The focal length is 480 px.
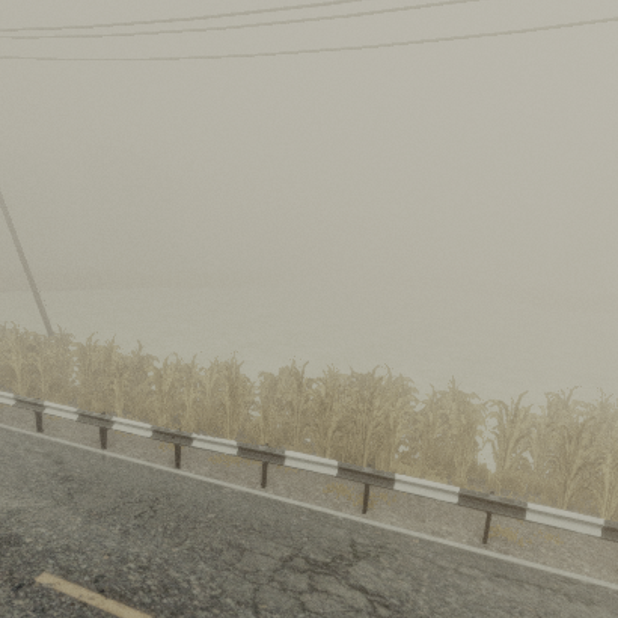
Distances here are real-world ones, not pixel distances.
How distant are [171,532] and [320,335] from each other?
82.0 feet

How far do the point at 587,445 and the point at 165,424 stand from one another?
9.74 meters

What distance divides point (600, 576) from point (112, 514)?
7.62 metres

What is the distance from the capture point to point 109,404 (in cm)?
1319

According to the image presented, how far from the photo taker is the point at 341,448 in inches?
396

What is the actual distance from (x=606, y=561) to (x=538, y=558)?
3.69 feet

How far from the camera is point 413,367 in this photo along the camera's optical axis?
79.1ft

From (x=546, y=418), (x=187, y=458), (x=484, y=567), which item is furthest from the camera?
(x=546, y=418)

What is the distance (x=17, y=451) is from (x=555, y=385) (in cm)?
2114

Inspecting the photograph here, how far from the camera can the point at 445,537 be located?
25.9 feet

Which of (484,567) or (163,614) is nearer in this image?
(163,614)

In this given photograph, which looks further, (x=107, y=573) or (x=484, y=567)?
(x=484, y=567)

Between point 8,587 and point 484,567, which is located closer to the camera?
point 8,587

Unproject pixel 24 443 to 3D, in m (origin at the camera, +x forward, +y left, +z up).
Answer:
(9.96, 6.30, -3.01)

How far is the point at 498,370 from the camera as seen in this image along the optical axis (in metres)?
24.6

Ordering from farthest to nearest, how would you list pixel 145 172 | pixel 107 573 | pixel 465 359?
pixel 145 172 > pixel 465 359 > pixel 107 573

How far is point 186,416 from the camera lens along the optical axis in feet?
39.0

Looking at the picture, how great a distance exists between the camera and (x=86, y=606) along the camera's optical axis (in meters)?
5.31

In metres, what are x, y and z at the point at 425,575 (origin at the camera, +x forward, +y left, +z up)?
(6.60, -1.64, -3.79)

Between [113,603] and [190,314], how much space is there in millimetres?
32716
